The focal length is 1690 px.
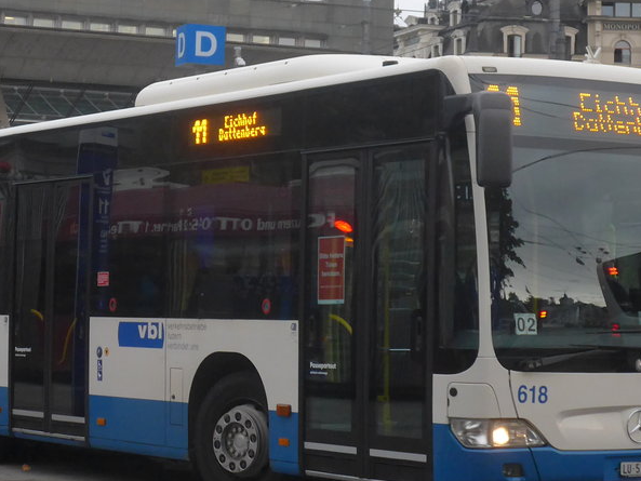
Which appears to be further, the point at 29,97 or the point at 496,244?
the point at 29,97

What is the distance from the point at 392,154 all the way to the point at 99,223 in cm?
383

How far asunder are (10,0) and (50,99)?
4189 millimetres

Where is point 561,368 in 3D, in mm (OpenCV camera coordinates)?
(1450, 767, 10156)

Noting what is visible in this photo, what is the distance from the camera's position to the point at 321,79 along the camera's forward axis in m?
11.5

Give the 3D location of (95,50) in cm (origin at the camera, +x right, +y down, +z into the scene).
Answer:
(-863, -730, 6464)

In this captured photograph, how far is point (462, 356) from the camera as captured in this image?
10.1 meters

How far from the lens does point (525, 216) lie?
10.2 metres

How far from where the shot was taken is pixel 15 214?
591 inches

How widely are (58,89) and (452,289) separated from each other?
5729 cm

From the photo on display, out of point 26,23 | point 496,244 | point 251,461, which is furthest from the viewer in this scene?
point 26,23

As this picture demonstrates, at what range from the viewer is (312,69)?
12188 millimetres

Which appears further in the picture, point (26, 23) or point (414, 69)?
point (26, 23)

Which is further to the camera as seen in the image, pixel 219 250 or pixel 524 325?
pixel 219 250

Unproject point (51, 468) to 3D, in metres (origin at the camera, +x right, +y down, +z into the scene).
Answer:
(-2.51, 2.13, 15.83)

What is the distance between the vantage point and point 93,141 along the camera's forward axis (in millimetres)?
13952

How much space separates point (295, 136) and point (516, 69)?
5.98ft

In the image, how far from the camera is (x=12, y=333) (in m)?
15.0

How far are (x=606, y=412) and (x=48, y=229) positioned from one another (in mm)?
5954

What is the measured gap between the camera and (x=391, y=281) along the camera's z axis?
10.6 metres

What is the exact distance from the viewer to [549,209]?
33.7ft

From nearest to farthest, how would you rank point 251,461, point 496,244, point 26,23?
point 496,244 < point 251,461 < point 26,23

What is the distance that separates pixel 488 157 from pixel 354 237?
1.51 metres
